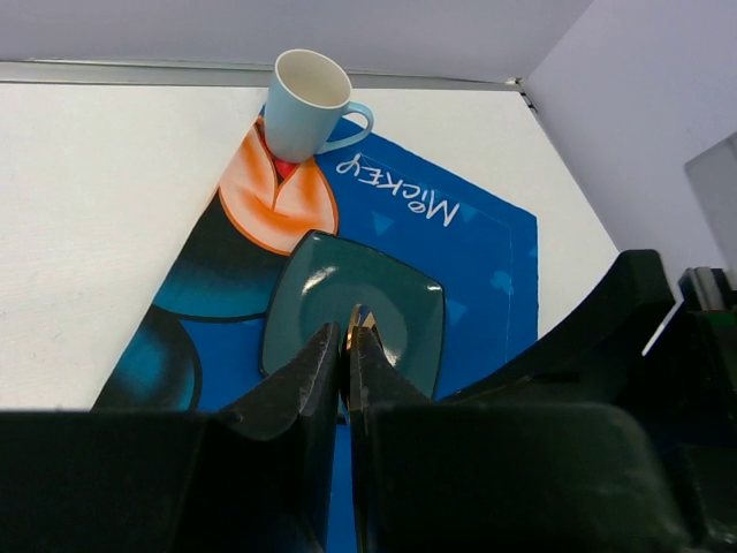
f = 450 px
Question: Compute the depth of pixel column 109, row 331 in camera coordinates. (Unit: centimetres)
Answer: ~37.7 centimetres

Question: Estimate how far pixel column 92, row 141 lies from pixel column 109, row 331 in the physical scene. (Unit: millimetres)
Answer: ~204 millimetres

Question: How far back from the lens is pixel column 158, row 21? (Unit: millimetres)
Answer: ~478 millimetres

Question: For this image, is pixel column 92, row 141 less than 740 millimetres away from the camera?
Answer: Yes

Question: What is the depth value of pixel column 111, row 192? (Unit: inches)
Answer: ~16.9 inches

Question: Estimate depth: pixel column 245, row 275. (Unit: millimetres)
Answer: ~444 millimetres

